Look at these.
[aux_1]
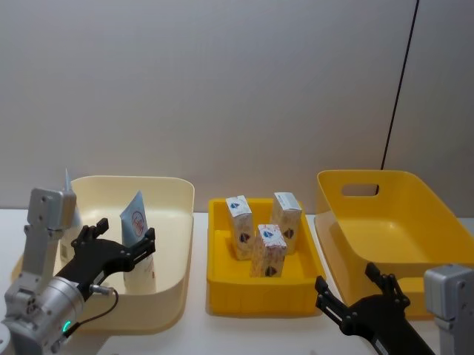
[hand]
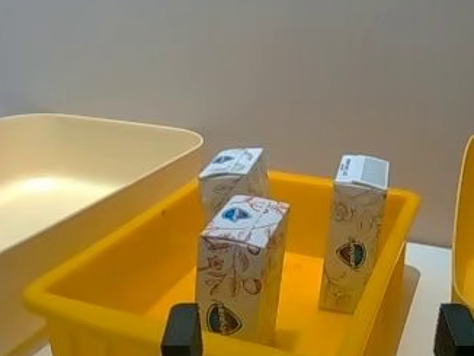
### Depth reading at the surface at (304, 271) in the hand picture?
46.2 centimetres.

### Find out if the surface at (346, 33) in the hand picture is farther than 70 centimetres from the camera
No.

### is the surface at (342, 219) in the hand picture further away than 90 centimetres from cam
No.

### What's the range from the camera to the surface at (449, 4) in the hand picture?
45.0 centimetres.

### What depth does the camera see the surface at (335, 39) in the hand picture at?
50.0 centimetres.

